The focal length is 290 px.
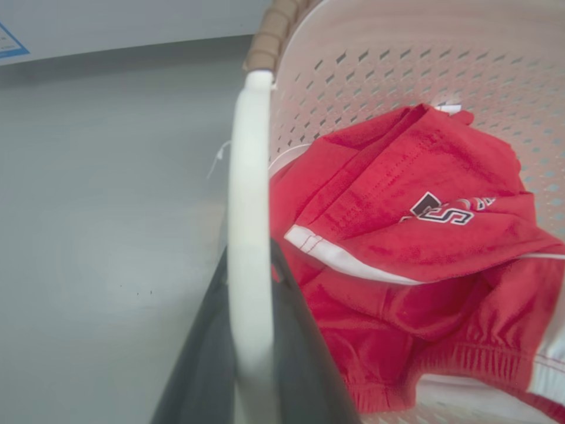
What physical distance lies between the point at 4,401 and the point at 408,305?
0.287 metres

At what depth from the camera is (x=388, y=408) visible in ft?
0.558

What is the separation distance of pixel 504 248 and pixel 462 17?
0.123m

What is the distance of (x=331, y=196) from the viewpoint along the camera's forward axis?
19.9 cm

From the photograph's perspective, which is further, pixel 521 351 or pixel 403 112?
pixel 403 112

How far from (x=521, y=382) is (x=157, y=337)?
0.214 metres

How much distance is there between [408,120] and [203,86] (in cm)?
15.5

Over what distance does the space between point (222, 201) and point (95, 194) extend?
0.096 m

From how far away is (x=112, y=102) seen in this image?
214 mm

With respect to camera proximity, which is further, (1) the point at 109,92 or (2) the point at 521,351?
(1) the point at 109,92

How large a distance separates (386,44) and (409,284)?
0.423ft

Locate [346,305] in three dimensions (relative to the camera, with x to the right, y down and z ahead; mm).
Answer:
(41, 60, 184)

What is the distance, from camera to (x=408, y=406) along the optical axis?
0.563ft

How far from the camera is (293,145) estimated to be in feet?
0.692

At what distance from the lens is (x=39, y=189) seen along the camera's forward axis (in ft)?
0.644

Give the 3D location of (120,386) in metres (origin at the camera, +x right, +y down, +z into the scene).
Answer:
(-0.118, 0.127, 0.190)

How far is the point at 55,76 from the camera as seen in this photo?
0.208 metres

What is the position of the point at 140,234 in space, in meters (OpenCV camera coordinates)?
(-0.107, 0.017, 0.207)

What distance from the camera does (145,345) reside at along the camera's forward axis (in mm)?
198

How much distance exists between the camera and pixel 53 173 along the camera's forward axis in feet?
0.655

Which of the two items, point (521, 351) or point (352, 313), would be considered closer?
point (521, 351)
